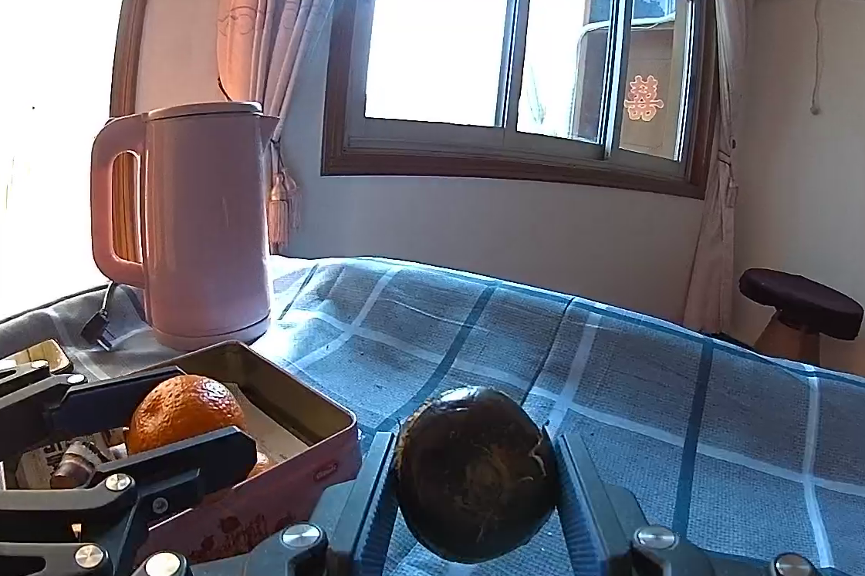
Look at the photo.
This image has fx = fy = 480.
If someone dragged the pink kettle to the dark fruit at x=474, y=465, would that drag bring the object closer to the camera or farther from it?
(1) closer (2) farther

1

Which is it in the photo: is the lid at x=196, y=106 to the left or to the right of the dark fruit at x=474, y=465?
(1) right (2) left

2

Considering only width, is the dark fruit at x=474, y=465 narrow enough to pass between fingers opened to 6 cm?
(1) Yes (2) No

1

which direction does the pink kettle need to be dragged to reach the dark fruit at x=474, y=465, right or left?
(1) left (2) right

2

